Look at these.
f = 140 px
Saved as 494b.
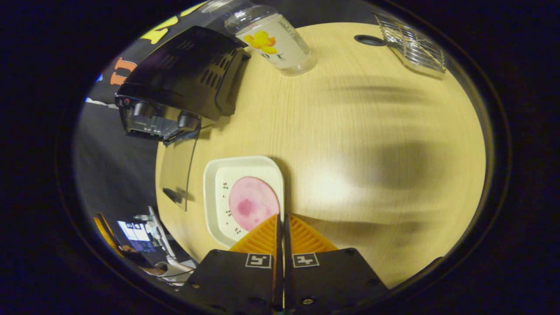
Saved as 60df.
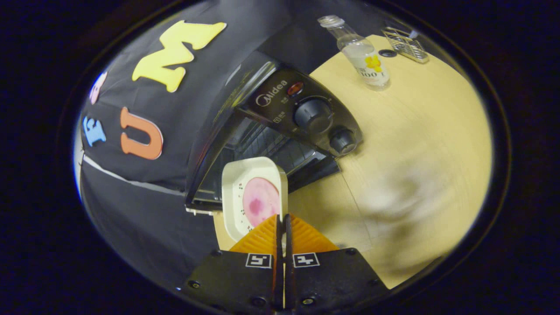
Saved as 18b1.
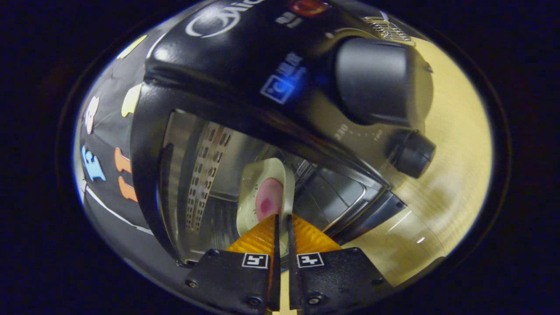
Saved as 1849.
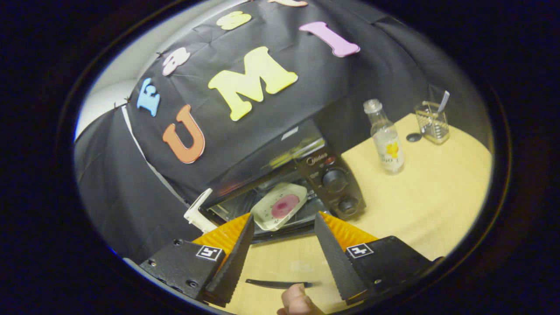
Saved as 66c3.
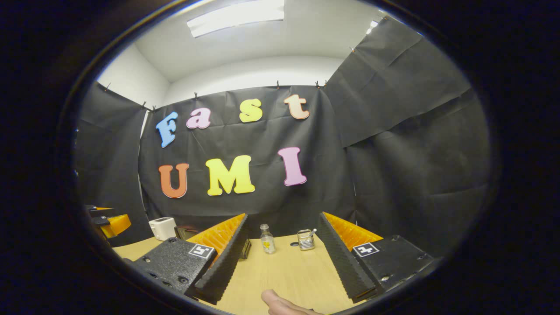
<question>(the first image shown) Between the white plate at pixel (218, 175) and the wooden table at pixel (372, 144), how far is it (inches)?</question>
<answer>8.3 in</answer>
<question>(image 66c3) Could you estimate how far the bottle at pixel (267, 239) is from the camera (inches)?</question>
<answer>22.6 in</answer>
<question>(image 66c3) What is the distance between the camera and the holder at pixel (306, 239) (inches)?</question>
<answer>23.3 in</answer>
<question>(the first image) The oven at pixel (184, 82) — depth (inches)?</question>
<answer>5.2 in</answer>
